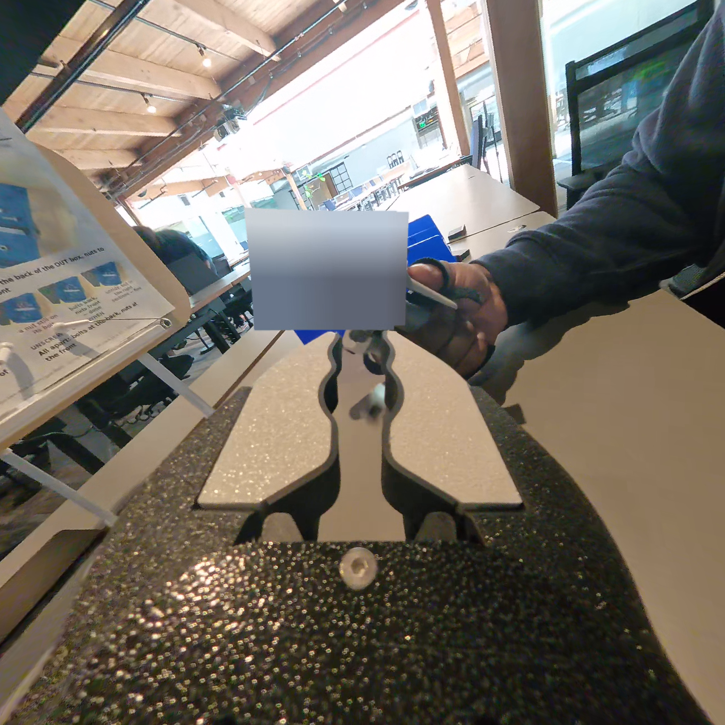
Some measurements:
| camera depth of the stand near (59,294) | 29.5 cm |
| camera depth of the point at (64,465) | 262.1 cm |
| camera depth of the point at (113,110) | 460.1 cm |
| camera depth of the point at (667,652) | 12.0 cm |
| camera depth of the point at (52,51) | 305.2 cm |
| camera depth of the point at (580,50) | 312.0 cm |
